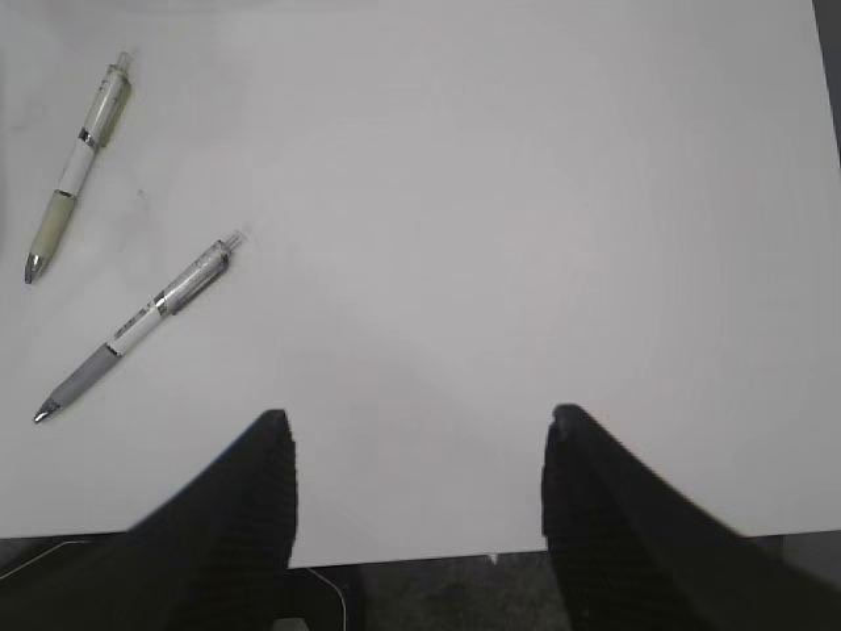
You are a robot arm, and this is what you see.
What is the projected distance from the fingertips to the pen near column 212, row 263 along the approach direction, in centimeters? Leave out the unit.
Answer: 25.1
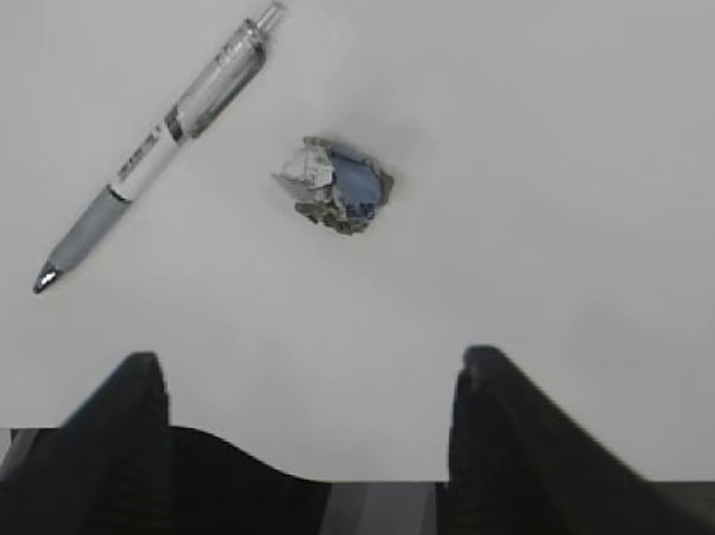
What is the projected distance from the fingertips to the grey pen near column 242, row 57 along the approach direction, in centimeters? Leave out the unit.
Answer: 20.5
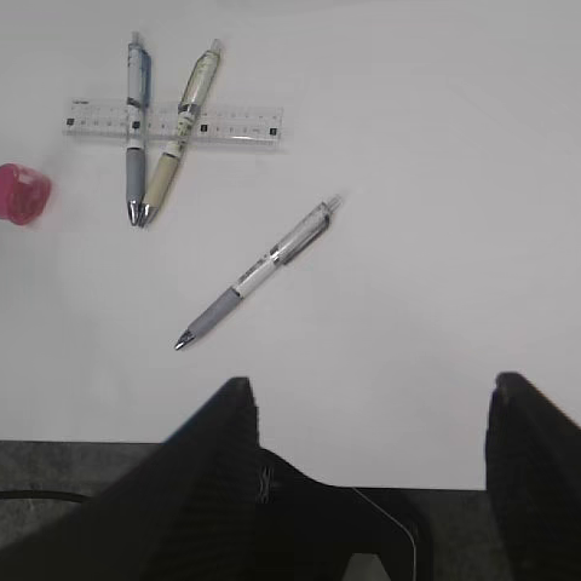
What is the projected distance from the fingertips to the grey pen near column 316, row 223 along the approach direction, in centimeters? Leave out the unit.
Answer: 27.7
